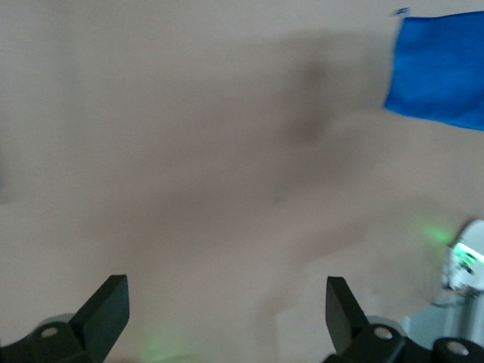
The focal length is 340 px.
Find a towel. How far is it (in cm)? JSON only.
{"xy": [452, 79], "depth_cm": 47.7}
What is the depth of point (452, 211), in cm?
95.1
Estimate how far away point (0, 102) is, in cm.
44.5
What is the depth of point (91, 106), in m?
0.492
